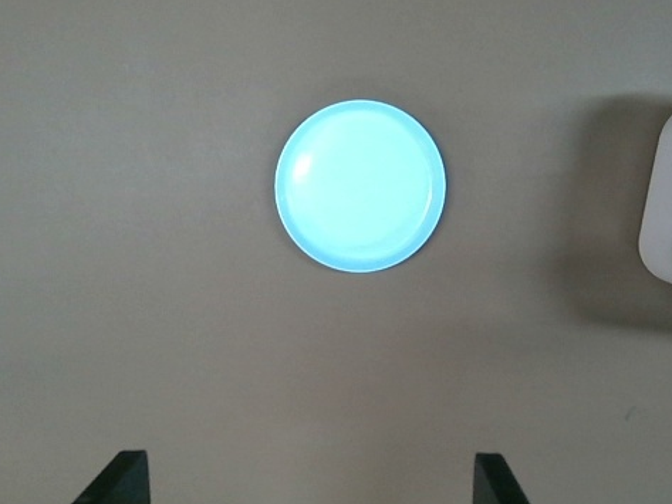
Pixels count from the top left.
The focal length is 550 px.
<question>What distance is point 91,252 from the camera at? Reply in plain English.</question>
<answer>Roughly 64.4cm from the viewpoint.</answer>
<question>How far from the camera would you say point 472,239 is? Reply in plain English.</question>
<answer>Looks like 62.1cm.</answer>
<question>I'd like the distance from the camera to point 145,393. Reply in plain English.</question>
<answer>It's about 65.8cm away.</answer>
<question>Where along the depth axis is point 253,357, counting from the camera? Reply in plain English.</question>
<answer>That's 64.7cm.</answer>
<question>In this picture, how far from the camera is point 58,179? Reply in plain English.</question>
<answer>Point 58,179 sits about 63.8cm away.</answer>
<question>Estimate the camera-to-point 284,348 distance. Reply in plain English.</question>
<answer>Its depth is about 64.4cm.</answer>
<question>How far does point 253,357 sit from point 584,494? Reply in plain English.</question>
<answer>Estimated: 43.2cm.</answer>
